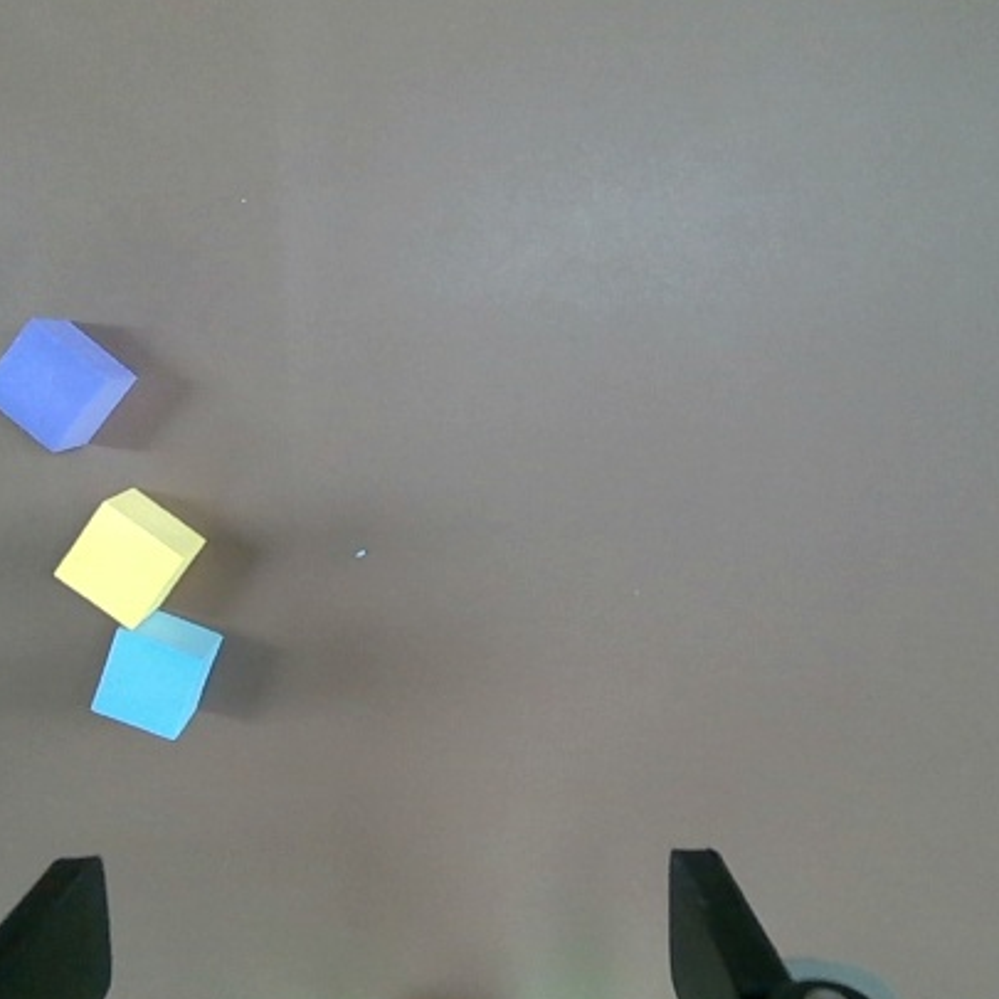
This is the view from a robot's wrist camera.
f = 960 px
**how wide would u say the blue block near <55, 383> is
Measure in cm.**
The blue block near <55, 383>: about 7.1 centimeters.

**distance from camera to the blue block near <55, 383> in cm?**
I'd say 59.1 centimeters.

